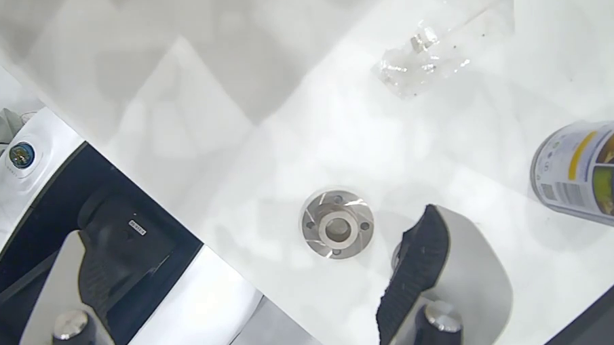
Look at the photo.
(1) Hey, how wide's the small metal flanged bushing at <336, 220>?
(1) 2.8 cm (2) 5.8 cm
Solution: 2
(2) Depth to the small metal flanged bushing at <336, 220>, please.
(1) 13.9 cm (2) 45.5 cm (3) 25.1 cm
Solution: 3
